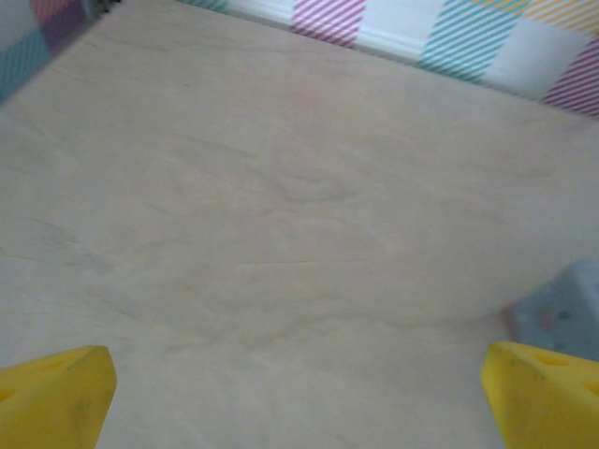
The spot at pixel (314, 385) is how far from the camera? 9.2 inches
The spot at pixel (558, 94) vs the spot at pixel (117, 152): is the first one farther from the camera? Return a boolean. true
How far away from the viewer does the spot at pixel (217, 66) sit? 16.0 inches
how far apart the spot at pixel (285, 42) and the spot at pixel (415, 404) 16.4 inches
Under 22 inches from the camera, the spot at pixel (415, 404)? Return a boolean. true
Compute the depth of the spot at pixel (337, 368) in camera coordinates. 9.6 inches
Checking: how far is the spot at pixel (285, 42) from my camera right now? 17.8 inches
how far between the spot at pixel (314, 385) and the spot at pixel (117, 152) 9.8 inches
